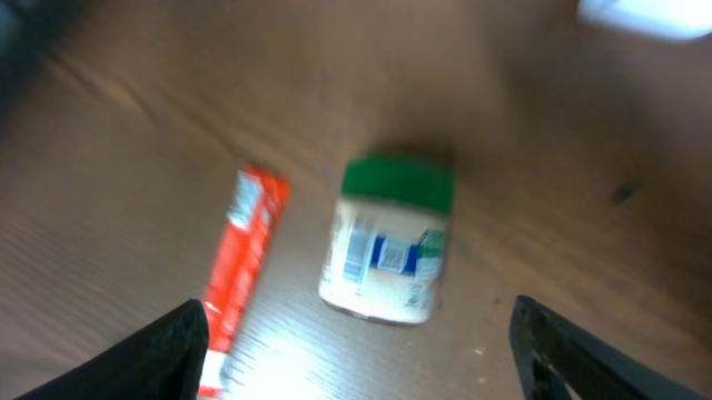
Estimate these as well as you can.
Operator: From the camera's spot, on which side of the jar at x=387, y=245 should I tell someone to look for the red packet at x=240, y=267, left or right?
Robot: left
Operator: As the camera sees it, are both 'the gripper isn't left of the red packet at x=240, y=267' and 'the red packet at x=240, y=267 isn't right of the gripper' true?
Robot: yes
